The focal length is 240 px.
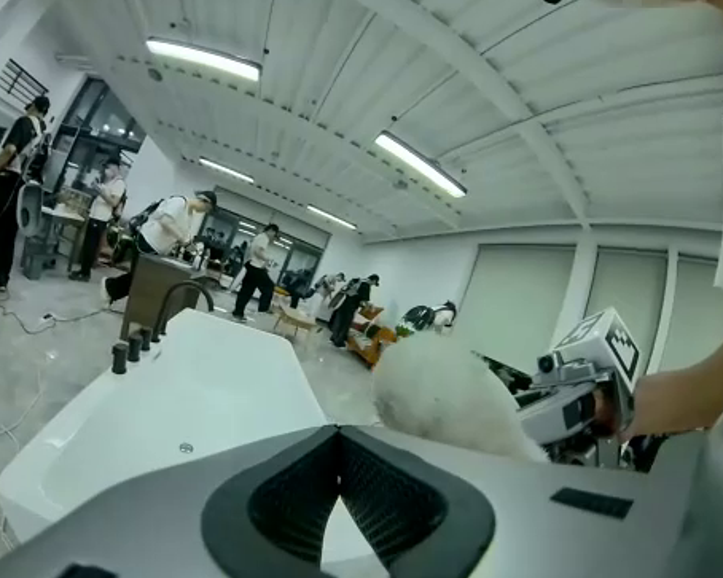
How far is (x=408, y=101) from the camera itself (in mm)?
1962

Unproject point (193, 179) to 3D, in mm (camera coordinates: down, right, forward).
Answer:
(-2408, -3458, 4175)

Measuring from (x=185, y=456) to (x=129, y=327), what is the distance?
1795 mm

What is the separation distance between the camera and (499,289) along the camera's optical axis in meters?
3.217

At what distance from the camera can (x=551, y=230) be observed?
271.1 centimetres

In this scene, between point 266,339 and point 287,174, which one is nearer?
point 266,339

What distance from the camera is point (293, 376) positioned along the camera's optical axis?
3.600 feet

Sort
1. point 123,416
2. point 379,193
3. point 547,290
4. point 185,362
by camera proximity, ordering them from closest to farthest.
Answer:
point 123,416
point 185,362
point 547,290
point 379,193

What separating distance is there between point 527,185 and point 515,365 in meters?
2.088

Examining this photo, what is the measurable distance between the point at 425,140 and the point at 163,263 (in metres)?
2.829

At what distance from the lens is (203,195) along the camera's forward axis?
6.094ft

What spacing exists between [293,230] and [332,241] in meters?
0.839

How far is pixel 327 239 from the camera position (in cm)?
507.4

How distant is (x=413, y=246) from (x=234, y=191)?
3933 millimetres

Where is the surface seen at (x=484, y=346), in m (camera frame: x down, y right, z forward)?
(0.756, 1.697, 3.082)

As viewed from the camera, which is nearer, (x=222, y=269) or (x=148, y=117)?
(x=148, y=117)

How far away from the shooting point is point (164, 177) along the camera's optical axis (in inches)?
154.84

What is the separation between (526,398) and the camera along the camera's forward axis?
219mm

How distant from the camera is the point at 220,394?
2.331 ft

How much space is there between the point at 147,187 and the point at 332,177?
3.974 metres

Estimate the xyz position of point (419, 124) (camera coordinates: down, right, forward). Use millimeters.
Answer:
(-1683, 618, 2237)

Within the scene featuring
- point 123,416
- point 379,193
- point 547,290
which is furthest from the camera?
point 379,193

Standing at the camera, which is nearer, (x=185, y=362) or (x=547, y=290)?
(x=185, y=362)
